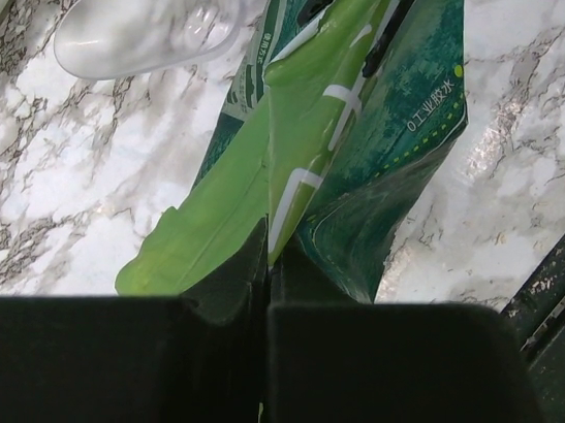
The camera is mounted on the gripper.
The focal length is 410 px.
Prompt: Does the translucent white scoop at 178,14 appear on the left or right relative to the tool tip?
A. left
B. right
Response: A

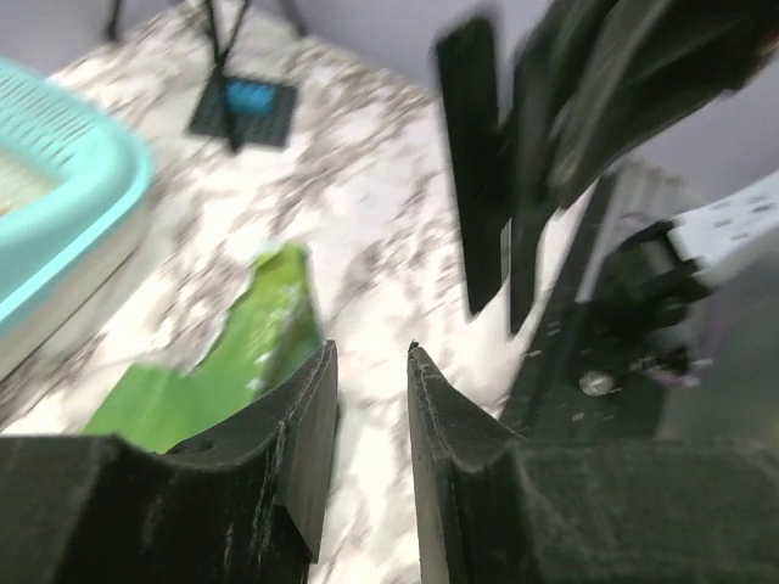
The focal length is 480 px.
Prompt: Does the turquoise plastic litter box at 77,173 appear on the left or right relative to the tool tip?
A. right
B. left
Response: B

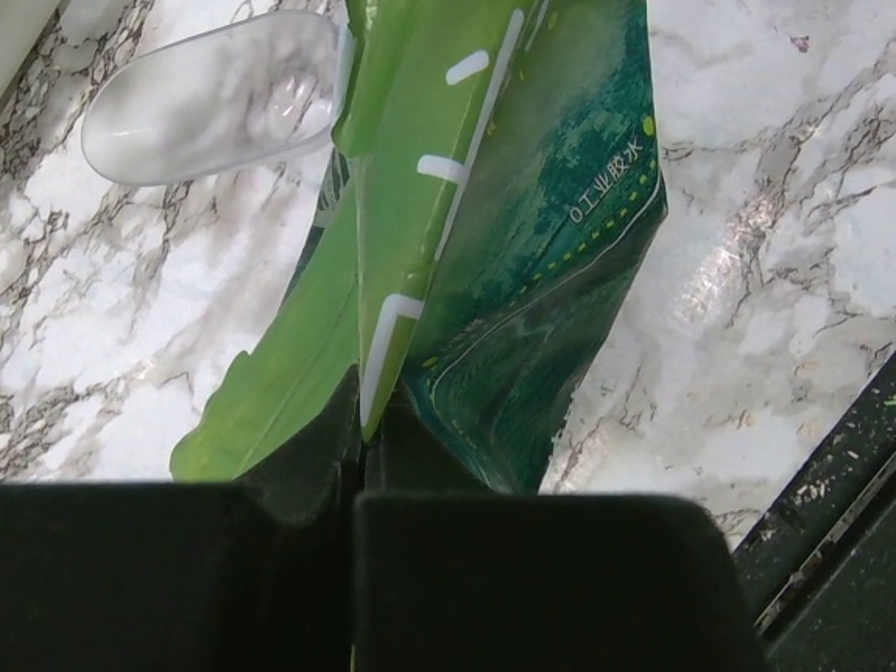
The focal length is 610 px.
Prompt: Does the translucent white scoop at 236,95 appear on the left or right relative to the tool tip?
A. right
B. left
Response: B

